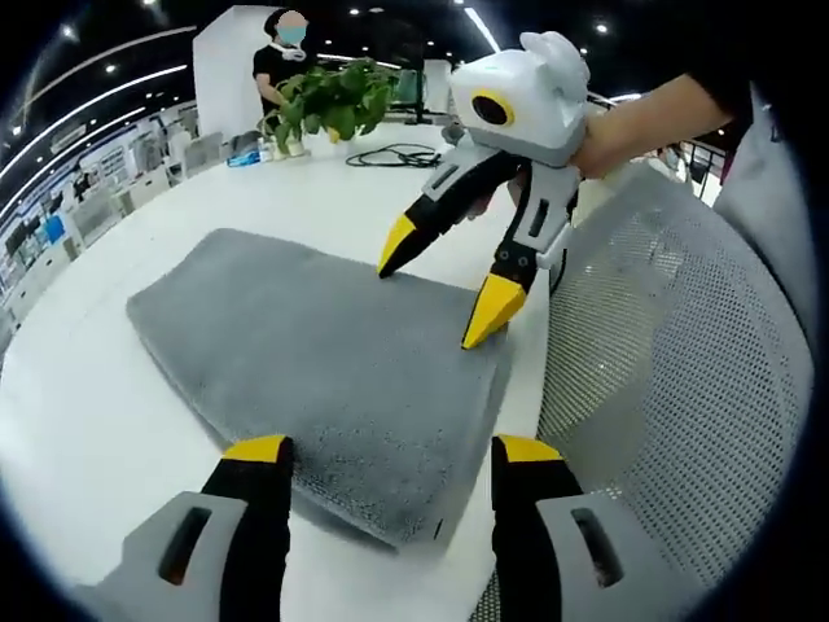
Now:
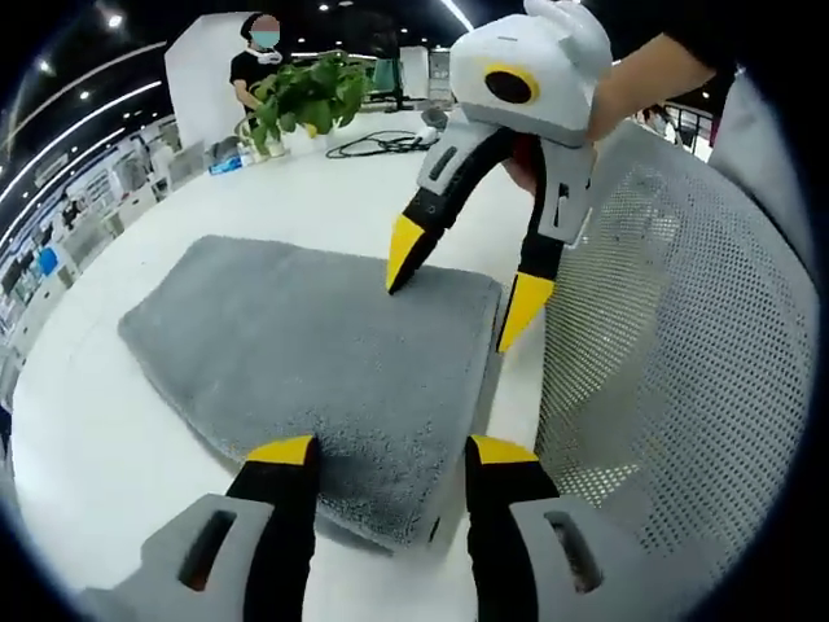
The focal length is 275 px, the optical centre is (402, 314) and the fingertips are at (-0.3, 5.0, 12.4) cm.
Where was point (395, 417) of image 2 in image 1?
[408, 422]
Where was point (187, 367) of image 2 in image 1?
[197, 355]
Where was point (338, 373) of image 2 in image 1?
[349, 377]
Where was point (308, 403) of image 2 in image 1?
[319, 403]
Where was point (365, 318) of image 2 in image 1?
[379, 324]
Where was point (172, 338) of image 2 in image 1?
[182, 325]
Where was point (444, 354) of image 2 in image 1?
[457, 367]
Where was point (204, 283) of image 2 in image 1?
[218, 275]
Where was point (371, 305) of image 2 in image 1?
[384, 312]
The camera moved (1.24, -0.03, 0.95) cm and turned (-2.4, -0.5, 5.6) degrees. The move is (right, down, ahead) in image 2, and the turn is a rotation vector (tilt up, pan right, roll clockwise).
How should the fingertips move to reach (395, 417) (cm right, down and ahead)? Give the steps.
In image 1: (408, 422)
Lens distortion: small
With the camera's turn undone = (408, 422) rotated by (2.4, 0.5, -5.6) degrees = (420, 408)
Shift in x = 420 - 395 = 25 px
Pixels from centre = 420 - 402 = 18 px
Depth = (focal length * move right - pixels from centre * move ahead) / shift = (275 * 1.24 - 18 * 0.95) / 25 = (341 - 17.1) / 25 = 323.9 / 25 = 13.0 cm
Right of the camera ~ -0.4 cm
Down from the camera ~ 5.2 cm
Offset = (right, down, depth) - fingertips = (-0.4, 5.2, 13.0) - (-0.3, 5.0, 12.4) = (-0.1, 0.2, 0.6) cm
Between the fingers? maybe
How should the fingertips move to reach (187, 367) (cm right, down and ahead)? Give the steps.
In image 1: (197, 355)
Lens distortion: too large to triangulate
Estimated depth ~ 15.7 cm
Right of the camera ~ -16.3 cm
Down from the camera ~ 4.0 cm
Offset = (right, down, depth) - fingertips = (-16.3, 4.0, 15.7) - (-0.3, 5.0, 12.4) = (-16.0, -1.0, 3.3) cm
Between the fingers? no
